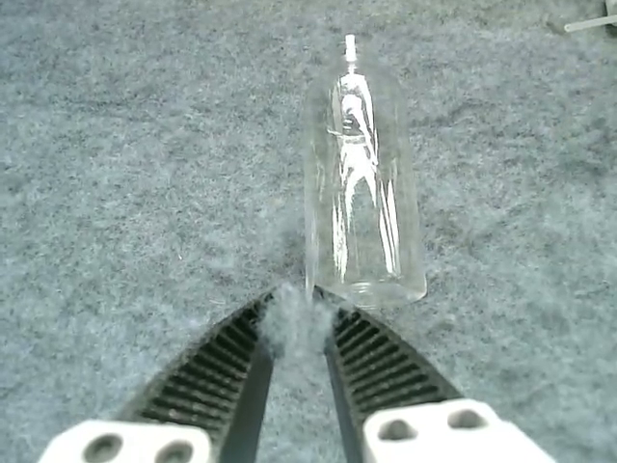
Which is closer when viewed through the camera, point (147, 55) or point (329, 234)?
point (329, 234)

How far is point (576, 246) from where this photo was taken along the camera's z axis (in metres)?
0.176

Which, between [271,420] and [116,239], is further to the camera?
[116,239]

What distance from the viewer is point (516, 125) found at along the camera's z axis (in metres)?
0.197

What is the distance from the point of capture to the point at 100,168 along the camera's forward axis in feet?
0.680

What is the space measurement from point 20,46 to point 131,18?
64 millimetres

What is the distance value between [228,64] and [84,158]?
0.085m

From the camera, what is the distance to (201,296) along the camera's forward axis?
18.1 centimetres

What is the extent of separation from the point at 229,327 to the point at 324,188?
0.316ft

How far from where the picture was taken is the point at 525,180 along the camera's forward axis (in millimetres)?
187

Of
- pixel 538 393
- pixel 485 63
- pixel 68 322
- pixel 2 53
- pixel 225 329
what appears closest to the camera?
pixel 225 329

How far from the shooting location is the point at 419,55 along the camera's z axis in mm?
214

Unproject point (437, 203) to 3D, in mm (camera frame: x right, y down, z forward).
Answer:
(55, -12, 186)

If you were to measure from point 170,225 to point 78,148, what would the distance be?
6.5 centimetres

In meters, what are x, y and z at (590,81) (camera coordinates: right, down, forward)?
(0.131, -0.069, 0.201)

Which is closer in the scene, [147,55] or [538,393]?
[538,393]

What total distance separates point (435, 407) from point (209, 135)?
16.6 cm

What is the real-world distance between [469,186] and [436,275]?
4.3 centimetres

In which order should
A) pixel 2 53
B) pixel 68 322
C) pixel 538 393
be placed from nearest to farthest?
pixel 538 393, pixel 68 322, pixel 2 53

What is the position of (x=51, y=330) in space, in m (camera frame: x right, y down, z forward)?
(-0.106, 0.041, 0.181)

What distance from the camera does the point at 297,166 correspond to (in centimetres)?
19.9

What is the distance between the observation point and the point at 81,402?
170mm

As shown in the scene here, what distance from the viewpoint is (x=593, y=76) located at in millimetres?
202
